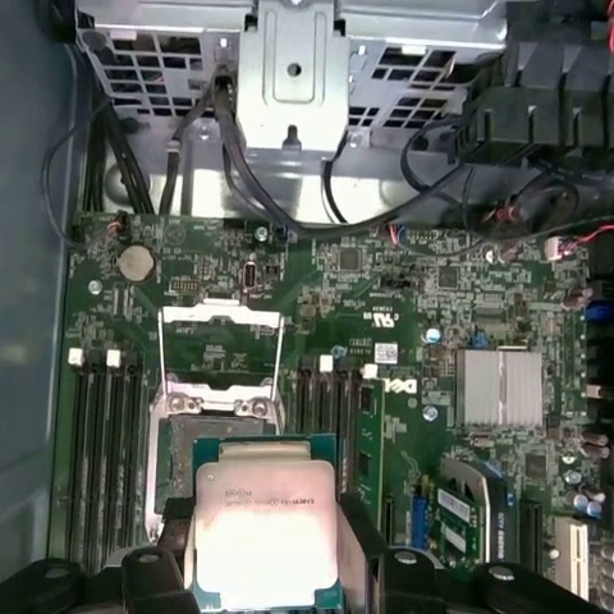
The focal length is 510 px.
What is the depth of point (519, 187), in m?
0.289
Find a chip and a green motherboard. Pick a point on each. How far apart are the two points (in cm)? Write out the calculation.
Chip: at (348, 256), depth ≈ 29.5 cm
Green motherboard: at (411, 351), depth ≈ 29.1 cm
Offset across the image ≈ 6.5 cm
Depth offset = 29.5 - 29.1 = 0.4 cm
Distance = √(offset across the image² + depth offset²) = √(6.5² + 0.4²) = 6.5 cm
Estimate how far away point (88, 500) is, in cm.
27.7
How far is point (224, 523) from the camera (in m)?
0.150
